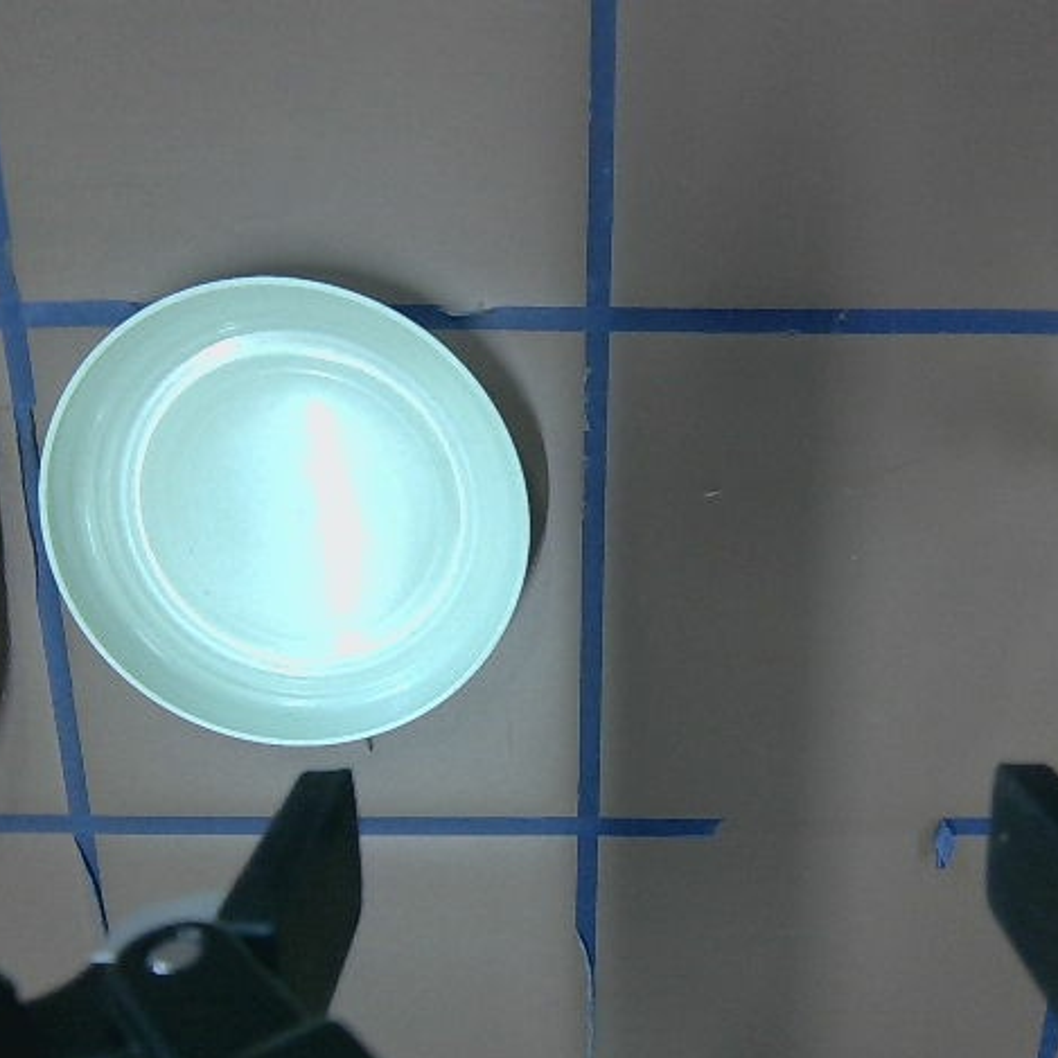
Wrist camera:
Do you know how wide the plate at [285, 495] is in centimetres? 19.7cm.
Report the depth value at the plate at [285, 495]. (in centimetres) 44.6cm.
